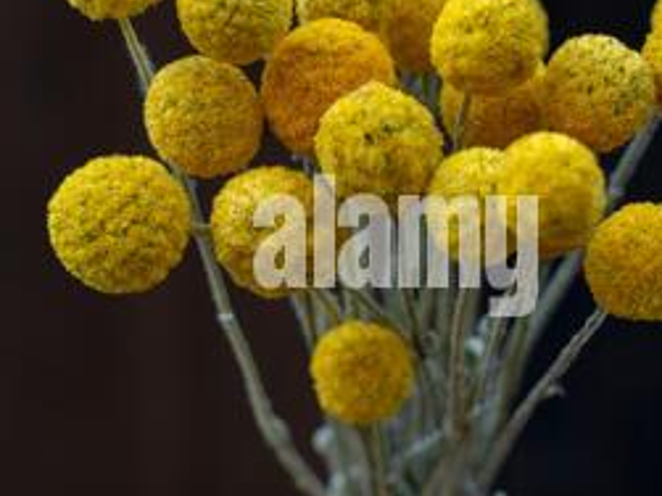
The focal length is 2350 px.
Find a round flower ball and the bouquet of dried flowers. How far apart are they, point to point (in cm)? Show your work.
Round flower ball: at (120, 225), depth ≈ 47.0 cm
Bouquet of dried flowers: at (428, 149), depth ≈ 46.5 cm
Offset across the image ≈ 6.3 cm
Depth offset = 47.0 − 46.5 = 0.5 cm
Straight-line distance = √(offset across the image² + depth offset²) = √(6.3² + 0.5²) = 6.3 cm
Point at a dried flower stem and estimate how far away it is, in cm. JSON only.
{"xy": [236, 328], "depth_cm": 52.1}
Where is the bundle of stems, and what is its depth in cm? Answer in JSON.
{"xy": [407, 457], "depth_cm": 55.4}
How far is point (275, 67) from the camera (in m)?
0.477
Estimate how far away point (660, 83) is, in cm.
49.3
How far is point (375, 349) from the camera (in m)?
0.496
